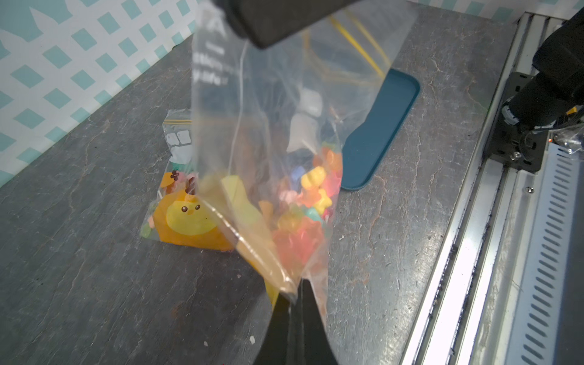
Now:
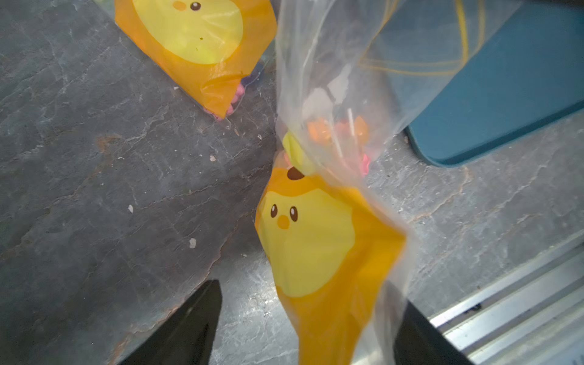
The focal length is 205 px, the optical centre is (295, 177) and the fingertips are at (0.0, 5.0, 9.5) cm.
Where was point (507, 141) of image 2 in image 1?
[387, 147]
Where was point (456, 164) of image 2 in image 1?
[369, 180]
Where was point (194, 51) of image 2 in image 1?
[205, 226]
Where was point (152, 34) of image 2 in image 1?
[181, 233]
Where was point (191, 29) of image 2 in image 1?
[200, 218]
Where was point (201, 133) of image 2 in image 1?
[226, 266]
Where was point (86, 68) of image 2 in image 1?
[151, 275]
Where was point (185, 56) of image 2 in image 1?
[201, 232]
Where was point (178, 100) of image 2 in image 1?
[206, 257]
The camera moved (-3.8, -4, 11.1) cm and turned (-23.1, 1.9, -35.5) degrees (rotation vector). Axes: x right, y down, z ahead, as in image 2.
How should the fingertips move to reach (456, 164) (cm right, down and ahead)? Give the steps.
In image 1: (369, 180)
Lens distortion: small
Without the rotation = (369, 180) rotated by (23.1, -1.9, 35.5) degrees = (373, 143)
Parallax in x = 373 - 456 = -83 px
Pixels from centre = 373 - 295 = 78 px
Depth = (focal length × move right - pixels from centre × move ahead) / parallax = (205 × (-3.8) - 78 × 11.1) / (-83) = (-779 - 865.8) / (-83) = -1644.8 / (-83) = 19.8 cm
Right of the camera ≈ 15.6 cm
Down from the camera ≈ -1.1 cm
Offset = (right, down, depth) - fingertips = (15.6, -1.1, 19.8) - (0.0, 5.0, 9.5) = (15.6, -6.1, 10.3) cm
If I closed now, would that point be between the fingertips? no
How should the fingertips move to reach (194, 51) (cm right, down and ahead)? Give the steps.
In image 1: (205, 226)
Lens distortion: small, but non-square pixels can throw off triangulation
Depth ≈ 15.4 cm
Right of the camera ≈ -7.6 cm
Down from the camera ≈ -8.8 cm
Offset = (right, down, depth) - fingertips = (-7.6, -8.8, 15.4) - (0.0, 5.0, 9.5) = (-7.6, -13.8, 5.9) cm
If I closed now, would that point be between the fingertips? no
